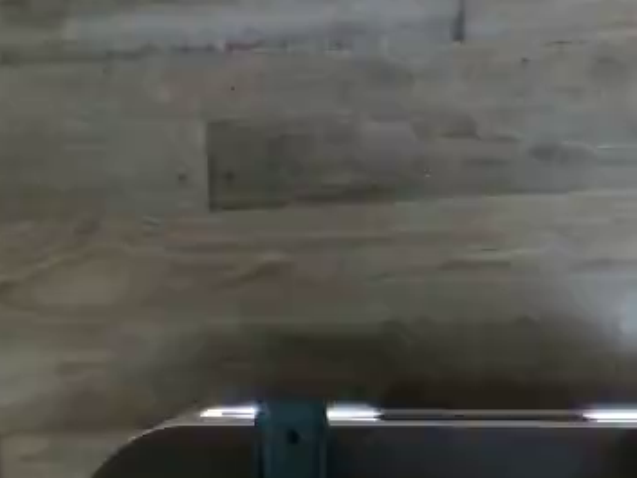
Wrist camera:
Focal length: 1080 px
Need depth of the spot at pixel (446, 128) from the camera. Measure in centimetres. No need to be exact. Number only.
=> 98
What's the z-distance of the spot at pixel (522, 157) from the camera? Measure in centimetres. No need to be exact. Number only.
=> 97
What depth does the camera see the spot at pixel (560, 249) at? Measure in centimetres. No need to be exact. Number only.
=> 96
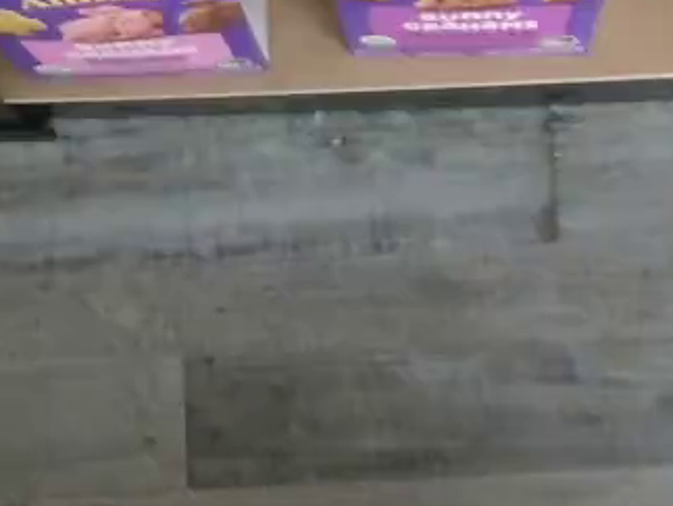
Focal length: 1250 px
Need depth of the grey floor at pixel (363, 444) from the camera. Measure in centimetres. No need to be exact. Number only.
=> 77
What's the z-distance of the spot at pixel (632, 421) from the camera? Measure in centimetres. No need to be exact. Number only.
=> 76
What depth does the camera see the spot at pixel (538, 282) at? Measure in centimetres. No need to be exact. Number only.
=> 78
